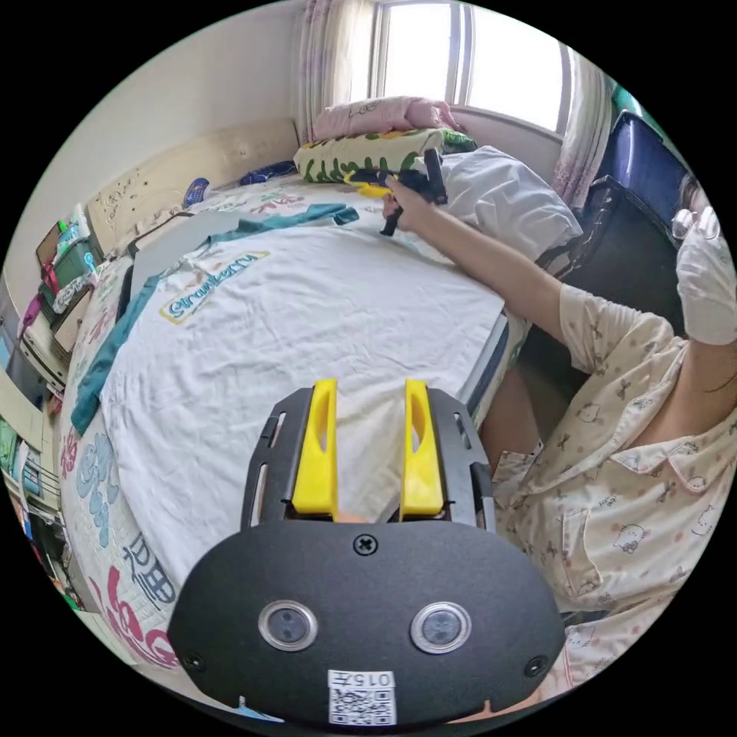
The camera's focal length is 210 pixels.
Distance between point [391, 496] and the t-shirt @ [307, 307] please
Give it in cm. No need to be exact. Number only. 27
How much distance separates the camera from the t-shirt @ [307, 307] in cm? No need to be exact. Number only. 30
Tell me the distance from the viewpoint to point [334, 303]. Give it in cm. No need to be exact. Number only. 31
